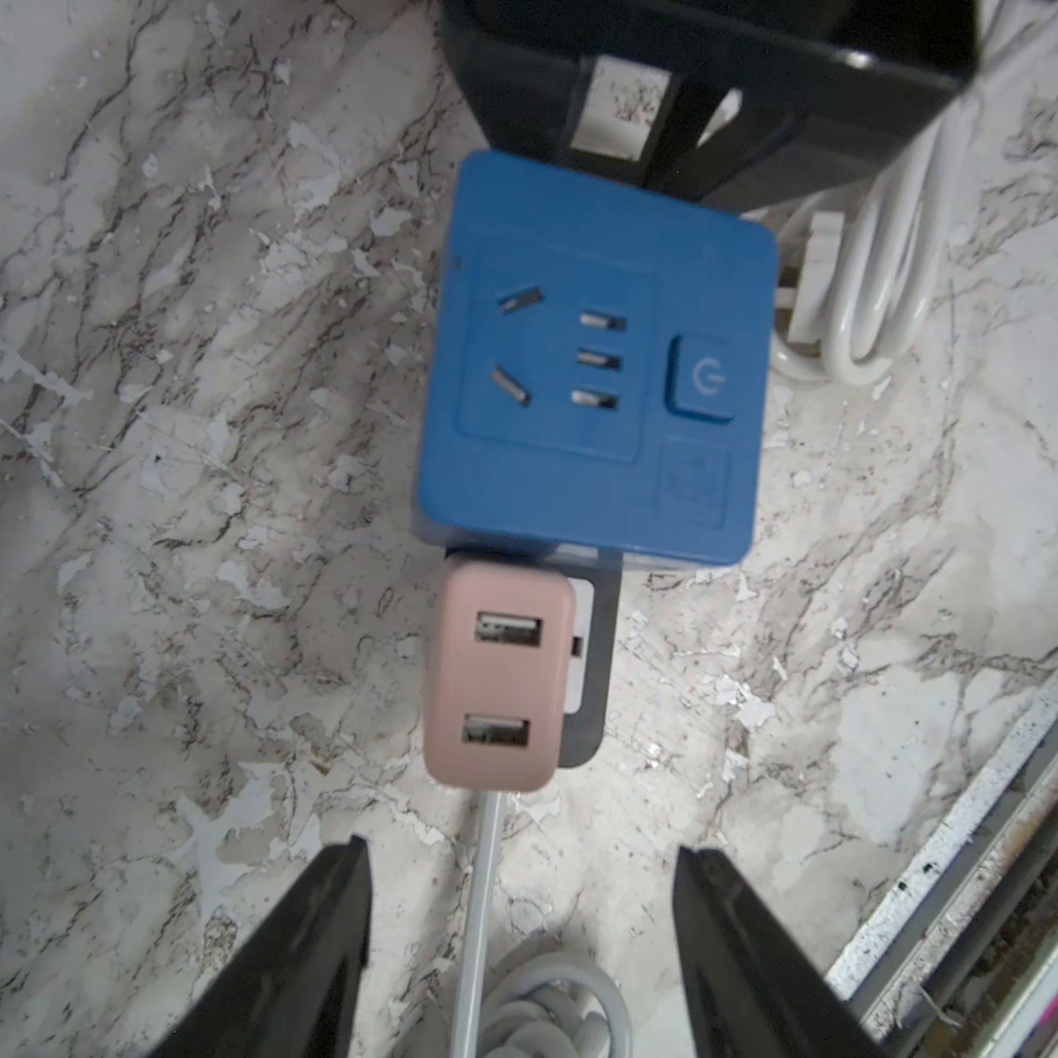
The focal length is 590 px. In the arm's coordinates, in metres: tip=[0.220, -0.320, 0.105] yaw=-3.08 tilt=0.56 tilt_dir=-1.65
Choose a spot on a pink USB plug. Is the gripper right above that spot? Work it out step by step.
Pink USB plug: at (498, 678)
Going straight down, the gripper lands at: (492, 734)
Offset right in the picture ≈ -0.002 m
Offset up in the picture ≈ 0.027 m
Picture right, in the arm's axes = (cos(yaw), sin(yaw)) = (cos(-3.08), sin(-3.08)) = (-0.998, -0.062)
Picture up, in the arm's axes = (-sin(yaw), cos(yaw)) = (0.062, -0.998)
Move = offset right × picture right + offset up × picture up = -0.002 × (-0.998, -0.062) + 0.027 × (0.062, -0.998) = (0.004, -0.027) m
Goal = tip + move = (0.220, -0.320) + (0.004, -0.027) = (0.224, -0.347) m
Length of the move = √(0.004² + (-0.027)²) = 0.027 m
Lined up (within 0.02 m)? 0.027 ≥ 0.02, so no
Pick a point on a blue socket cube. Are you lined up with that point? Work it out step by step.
Blue socket cube: at (588, 368)
Going straight down, the gripper lands at: (492, 734)
Offset right in the picture ≈ 0.011 m
Offset up in the picture ≈ 0.075 m
Picture right, in the arm's axes = (cos(yaw), sin(yaw)) = (cos(-3.08), sin(-3.08)) = (-0.998, -0.062)
Picture up, in the arm's axes = (-sin(yaw), cos(yaw)) = (0.062, -0.998)
Move = offset right × picture right + offset up × picture up = 0.011 × (-0.998, -0.062) + 0.075 × (0.062, -0.998) = (-0.006, -0.076) m
Goal = tip + move = (0.220, -0.320) + (-0.006, -0.076) = (0.214, -0.396) m
Length of the move = √((-0.006)² + (-0.076)²) = 0.076 m
Lined up (within 0.02 m)? 0.076 ≥ 0.02, so no
